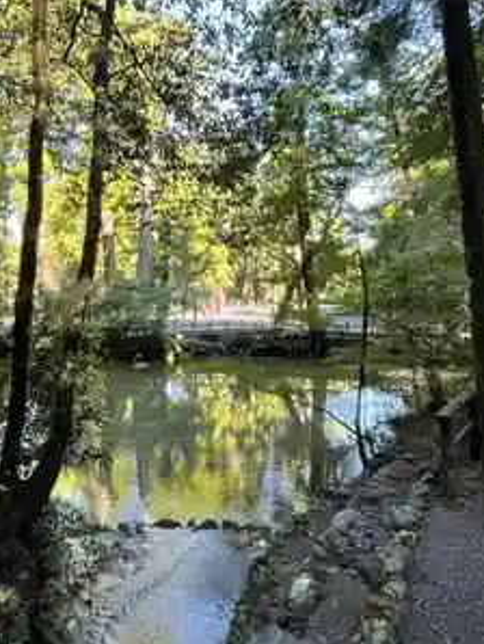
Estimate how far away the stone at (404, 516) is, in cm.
358.2
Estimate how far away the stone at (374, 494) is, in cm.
444.1
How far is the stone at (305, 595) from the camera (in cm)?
292.0
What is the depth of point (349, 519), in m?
3.88
